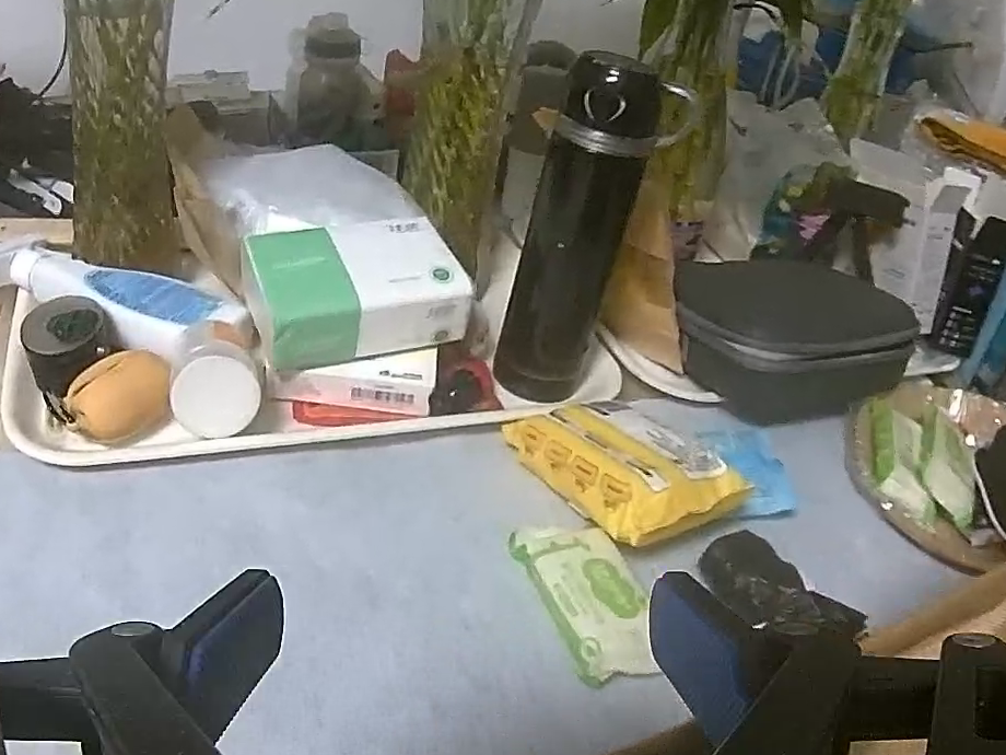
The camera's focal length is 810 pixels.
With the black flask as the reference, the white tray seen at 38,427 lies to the left in the picture.
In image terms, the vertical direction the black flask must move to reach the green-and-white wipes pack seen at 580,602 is down.
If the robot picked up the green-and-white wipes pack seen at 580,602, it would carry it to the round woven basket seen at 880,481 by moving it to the right in the frame.
